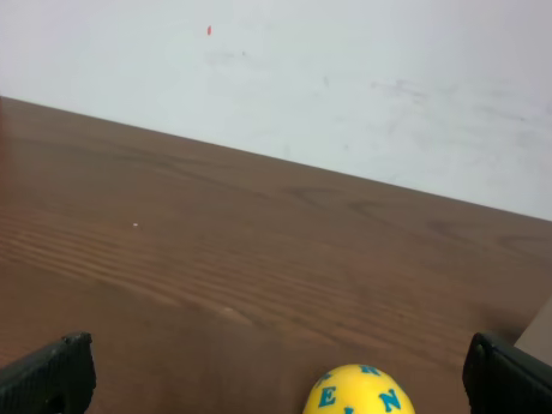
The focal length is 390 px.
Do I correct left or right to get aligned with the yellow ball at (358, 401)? right
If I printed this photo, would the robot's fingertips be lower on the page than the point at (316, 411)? no
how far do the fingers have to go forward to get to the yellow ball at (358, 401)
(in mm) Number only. 72
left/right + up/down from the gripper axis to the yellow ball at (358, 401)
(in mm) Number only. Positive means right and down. (46, 107)
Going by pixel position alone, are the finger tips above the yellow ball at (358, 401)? yes
